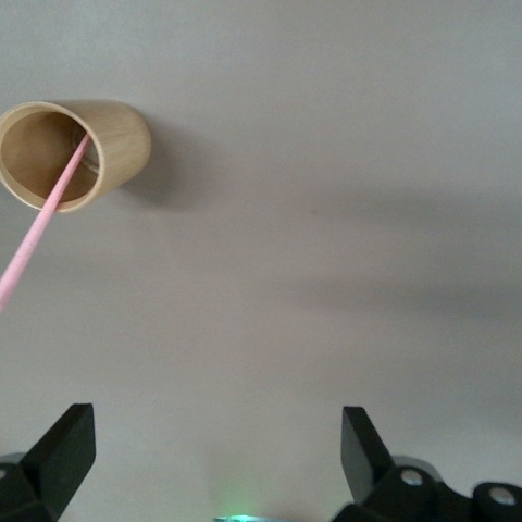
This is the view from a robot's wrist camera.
Operator: Nudging the chopstick seen at x=36, y=234 sideways with fingers on its left side in the camera's view: toward the gripper or away from the gripper? Return JSON.
Robot: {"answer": "toward the gripper"}
Operator: Suppose the left side of the image were blacked out. Would the tan cup seen at x=101, y=148 be hidden? Return JSON.
Robot: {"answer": "yes"}
Operator: Suppose a haze effect is added that grows stronger toward the bottom of the picture; which of the tan cup seen at x=101, y=148 or the chopstick seen at x=36, y=234 looks hazier? Return JSON.
Robot: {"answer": "the chopstick"}
Operator: If this photo were turned upside down, which would then appear lower in it: the chopstick seen at x=36, y=234 or the tan cup seen at x=101, y=148? Return JSON.
Robot: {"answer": "the tan cup"}
Operator: Where would the tan cup seen at x=101, y=148 land, top or bottom, once the image is given a quarter-turn clockwise? Return JSON.
Robot: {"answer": "top"}
Operator: For someone facing the lens head-on, which arm, right or left, would have to reach across their body to touch the chopstick seen at x=36, y=234? Return JSON.
Robot: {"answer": "left"}
